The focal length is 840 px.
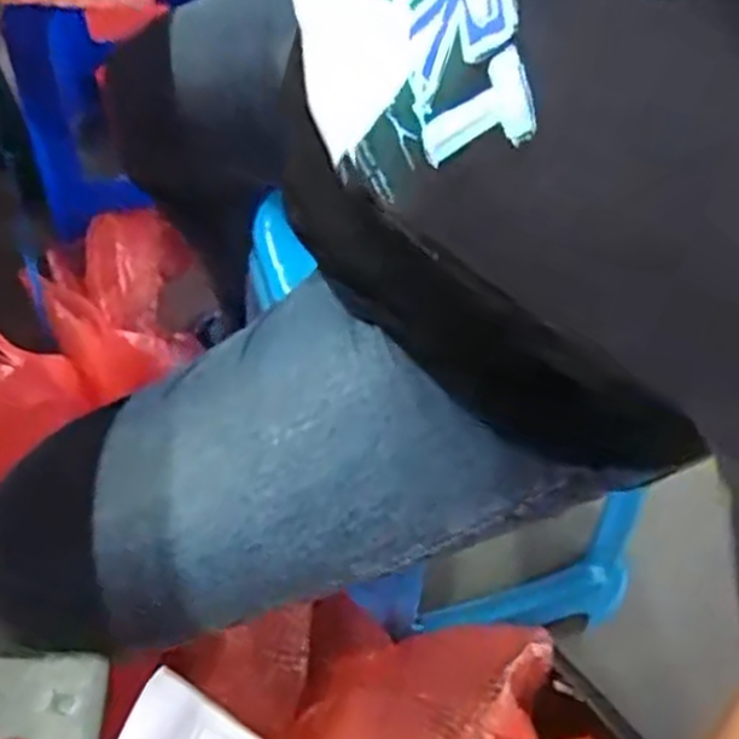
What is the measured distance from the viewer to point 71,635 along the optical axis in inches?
16.73

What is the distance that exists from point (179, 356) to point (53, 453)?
51.5 centimetres

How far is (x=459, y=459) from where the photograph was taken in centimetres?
46.7

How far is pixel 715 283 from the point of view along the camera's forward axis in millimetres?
241

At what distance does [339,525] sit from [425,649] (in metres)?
0.343

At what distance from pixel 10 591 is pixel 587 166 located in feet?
1.140

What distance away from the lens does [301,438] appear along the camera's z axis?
1.487 ft

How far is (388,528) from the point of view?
461 millimetres

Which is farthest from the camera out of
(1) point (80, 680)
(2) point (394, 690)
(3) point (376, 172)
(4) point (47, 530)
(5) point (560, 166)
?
(2) point (394, 690)

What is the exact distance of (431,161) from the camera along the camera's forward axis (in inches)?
11.17

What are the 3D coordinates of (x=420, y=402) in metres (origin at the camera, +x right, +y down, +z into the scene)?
(0.028, 0.021, 0.465)

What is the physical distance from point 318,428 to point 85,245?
863 millimetres

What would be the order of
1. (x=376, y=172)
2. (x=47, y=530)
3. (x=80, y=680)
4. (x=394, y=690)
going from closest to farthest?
(x=80, y=680), (x=376, y=172), (x=47, y=530), (x=394, y=690)

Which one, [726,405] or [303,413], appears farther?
[303,413]

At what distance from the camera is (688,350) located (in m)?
0.255

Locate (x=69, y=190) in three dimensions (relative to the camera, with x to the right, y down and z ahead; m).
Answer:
(-0.408, -0.234, 1.179)

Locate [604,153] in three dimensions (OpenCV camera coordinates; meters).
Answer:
(0.063, -0.056, 0.242)

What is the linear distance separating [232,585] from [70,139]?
0.899 metres

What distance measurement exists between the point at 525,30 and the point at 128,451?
0.312 meters

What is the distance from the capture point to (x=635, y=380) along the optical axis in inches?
10.75

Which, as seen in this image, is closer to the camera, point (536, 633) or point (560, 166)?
point (560, 166)

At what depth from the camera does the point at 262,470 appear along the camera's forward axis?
449mm

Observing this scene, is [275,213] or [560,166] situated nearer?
[560,166]
